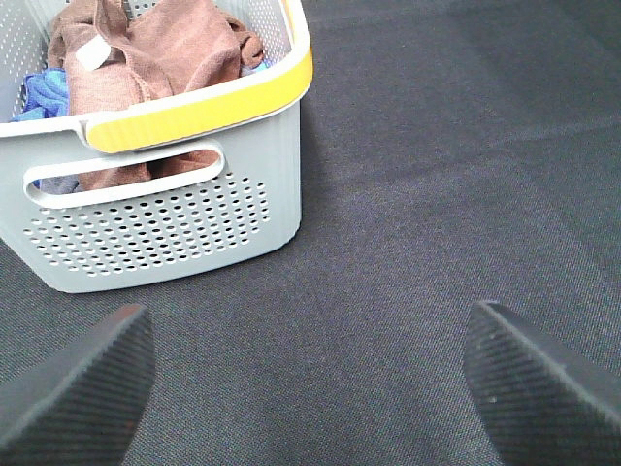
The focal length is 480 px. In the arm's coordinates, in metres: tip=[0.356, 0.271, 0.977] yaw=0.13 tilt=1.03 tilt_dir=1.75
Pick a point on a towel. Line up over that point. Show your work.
Towel: at (103, 92)
Where the gripper would land: below the picture
Error right in the picture ≈ -0.199 m
Error up in the picture ≈ 0.313 m
Picture right, in the arm's axes = (cos(yaw), sin(yaw)) = (cos(0.13), sin(0.13)) = (0.992, 0.130)
Picture up, in the arm's axes = (-sin(yaw), cos(yaw)) = (-0.130, 0.992)
Move = error right × picture right + error up × picture up = -0.199 × (0.992, 0.130) + 0.313 × (-0.130, 0.992) = (-0.238, 0.285) m
Goal = tip + move = (0.356, 0.271) + (-0.238, 0.285) = (0.118, 0.556) m
Length of the move = √((-0.238)² + 0.285²) = 0.371 m
Lined up to begin with (within 0.02 m)? 0.371 ≥ 0.02, so no
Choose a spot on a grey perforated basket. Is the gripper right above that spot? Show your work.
Grey perforated basket: at (164, 234)
Where the gripper would land: below the picture
Error right in the picture ≈ -0.121 m
Error up in the picture ≈ 0.164 m
Picture right, in the arm's axes = (cos(yaw), sin(yaw)) = (cos(0.13), sin(0.13)) = (0.992, 0.130)
Picture up, in the arm's axes = (-sin(yaw), cos(yaw)) = (-0.130, 0.992)
Move = error right × picture right + error up × picture up = -0.121 × (0.992, 0.130) + 0.164 × (-0.130, 0.992) = (-0.141, 0.147) m
Goal = tip + move = (0.356, 0.271) + (-0.141, 0.147) = (0.215, 0.418) m
Length of the move = √((-0.141)² + 0.147²) = 0.204 m
Lined up (within 0.02 m)? 0.204 ≥ 0.02, so no
